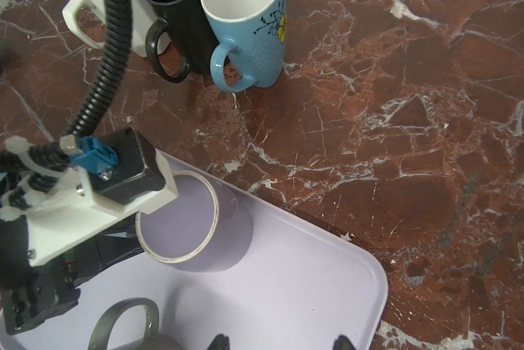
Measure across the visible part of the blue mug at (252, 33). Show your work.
Real size ≈ 7.2 cm
Edges: (217, 37), (286, 30)
Size in pixels = √((286 − 217)² + (37 − 30)²) = 69 px
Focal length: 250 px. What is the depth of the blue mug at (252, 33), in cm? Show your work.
Distance from the camera = focal length × real size / size in pixels = 250 × 7.2 / 69 = 26.1 cm
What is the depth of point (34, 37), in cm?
42.7
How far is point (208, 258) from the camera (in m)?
0.21
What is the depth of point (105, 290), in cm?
29.2
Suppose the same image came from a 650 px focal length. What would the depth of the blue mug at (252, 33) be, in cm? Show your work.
Distance from the camera = focal length × real size / size in pixels = 650 × 7.2 / 69 = 67.8 cm
